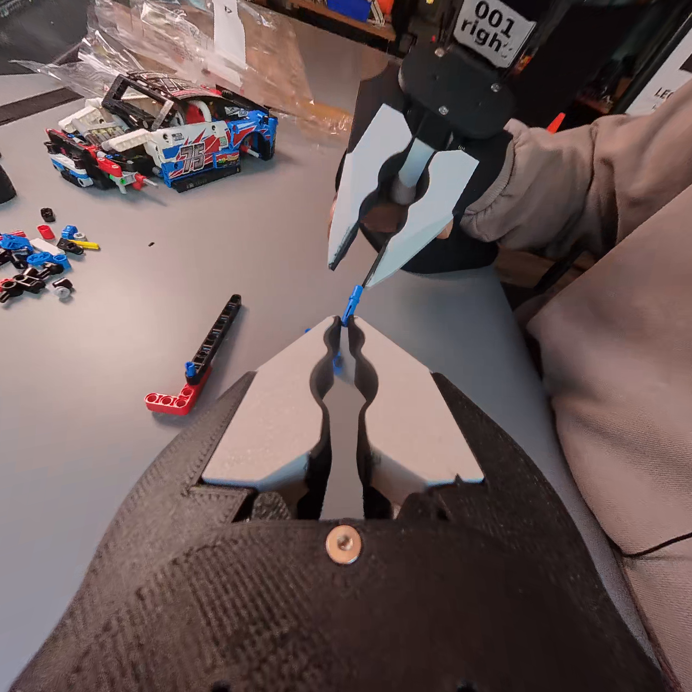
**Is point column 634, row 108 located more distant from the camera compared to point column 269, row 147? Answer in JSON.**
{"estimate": true}

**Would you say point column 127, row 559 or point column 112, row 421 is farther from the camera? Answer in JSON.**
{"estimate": "point column 112, row 421"}

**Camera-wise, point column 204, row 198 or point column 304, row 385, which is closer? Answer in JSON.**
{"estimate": "point column 304, row 385"}

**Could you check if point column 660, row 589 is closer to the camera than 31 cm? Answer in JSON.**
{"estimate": true}

